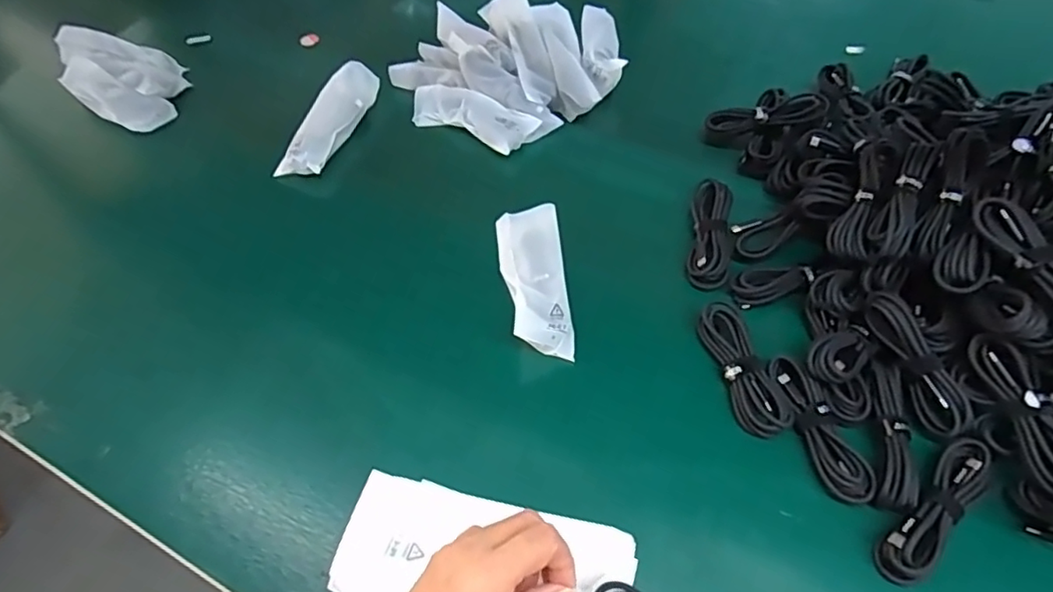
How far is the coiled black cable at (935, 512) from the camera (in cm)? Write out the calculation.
Endpoints: (984, 443), (887, 580)
Real size ≈ 11.1 cm
Size in pixels = √((984 - 887)² + (580 - 443)²) = 168 px
Focal length ≈ 590 px
Distance = focal length · real size / size in pixels = 590 · 11.1 / 168 = 39.0 cm
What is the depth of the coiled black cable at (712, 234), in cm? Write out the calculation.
Endpoints: (715, 179), (706, 291)
Real size ≈ 10.2 cm
Size in pixels = √((715 - 706)² + (291 - 179)²) = 112 px
Distance = focal length · real size / size in pixels = 590 · 10.2 / 112 = 53.7 cm
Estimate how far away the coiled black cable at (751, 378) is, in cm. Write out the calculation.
Endpoints: (709, 304), (775, 435)
Real size ≈ 11.4 cm
Size in pixels = √((775 - 709)² + (435 - 304)²) = 147 px
Distance = focal length · real size / size in pixels = 590 · 11.4 / 147 = 45.8 cm
